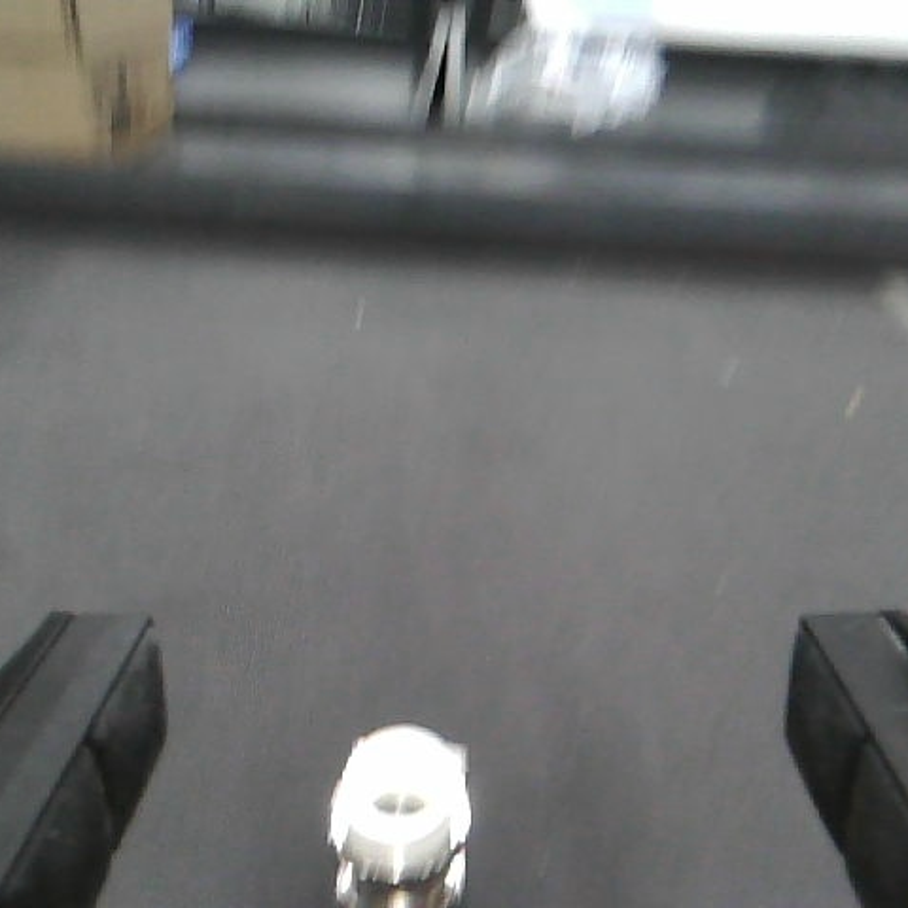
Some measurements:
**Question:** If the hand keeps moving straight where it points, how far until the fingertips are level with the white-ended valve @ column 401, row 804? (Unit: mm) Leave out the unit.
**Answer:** 160

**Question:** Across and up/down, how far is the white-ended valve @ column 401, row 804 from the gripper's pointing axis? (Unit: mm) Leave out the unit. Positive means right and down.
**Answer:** -22, 173

